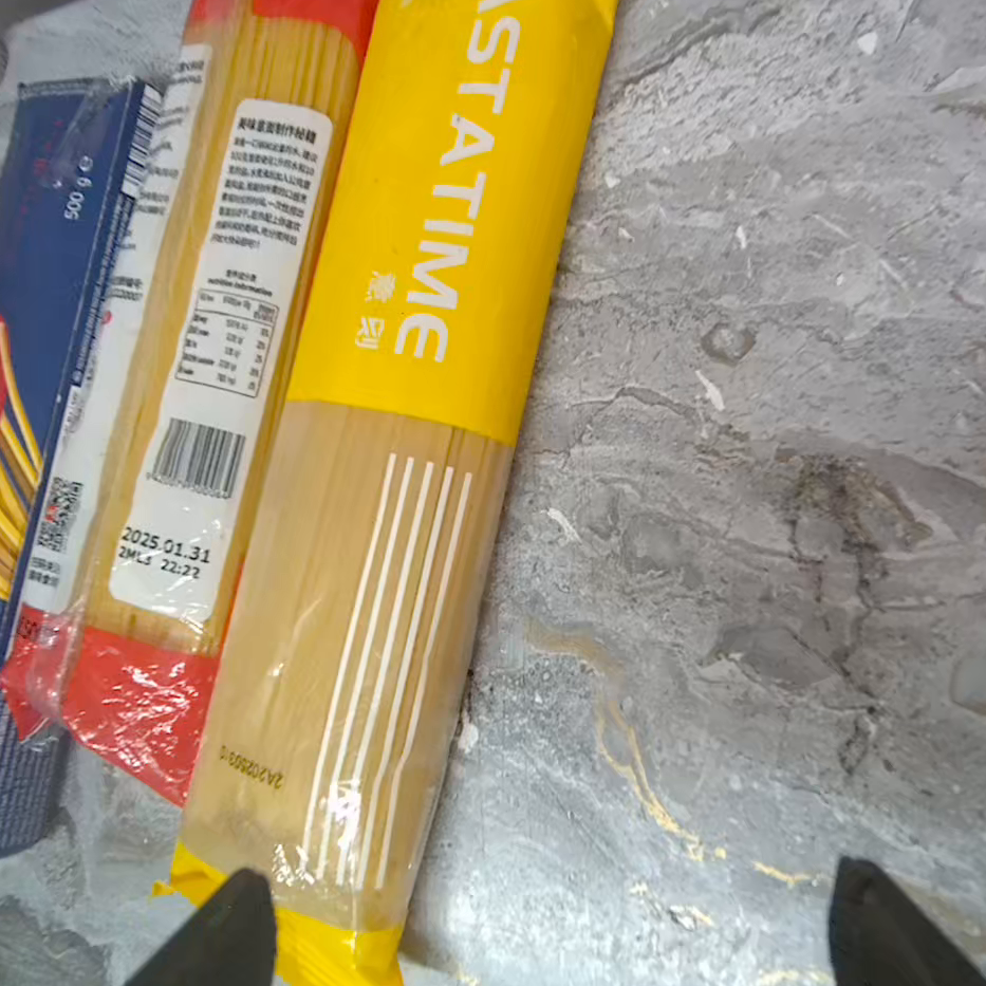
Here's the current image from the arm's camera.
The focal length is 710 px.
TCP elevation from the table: 10.1 centimetres
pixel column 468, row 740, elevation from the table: 0.0 centimetres
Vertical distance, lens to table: 19.5 centimetres
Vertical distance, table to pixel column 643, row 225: 0.0 centimetres
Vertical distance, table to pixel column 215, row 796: 3.0 centimetres
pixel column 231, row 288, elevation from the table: 2.8 centimetres
